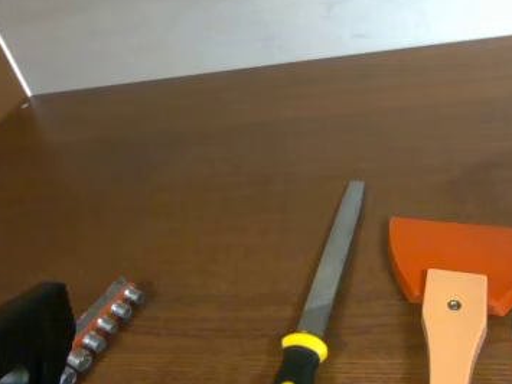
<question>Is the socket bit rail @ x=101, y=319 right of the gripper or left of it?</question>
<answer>Left</answer>
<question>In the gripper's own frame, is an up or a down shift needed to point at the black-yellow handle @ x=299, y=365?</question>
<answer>Down</answer>
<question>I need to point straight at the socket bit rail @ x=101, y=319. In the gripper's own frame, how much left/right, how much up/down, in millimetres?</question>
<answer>126 mm to the left; 165 mm down</answer>
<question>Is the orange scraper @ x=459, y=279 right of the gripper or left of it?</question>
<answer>Right</answer>
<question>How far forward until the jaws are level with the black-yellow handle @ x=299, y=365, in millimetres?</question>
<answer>About 98 mm</answer>
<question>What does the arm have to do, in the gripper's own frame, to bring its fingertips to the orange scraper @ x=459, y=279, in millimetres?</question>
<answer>96 mm to the right; 124 mm down; 140 mm forward</answer>
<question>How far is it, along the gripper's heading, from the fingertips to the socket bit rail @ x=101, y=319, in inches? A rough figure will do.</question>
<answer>About 6 in</answer>
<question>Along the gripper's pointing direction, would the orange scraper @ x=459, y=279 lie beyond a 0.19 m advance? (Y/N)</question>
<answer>N</answer>
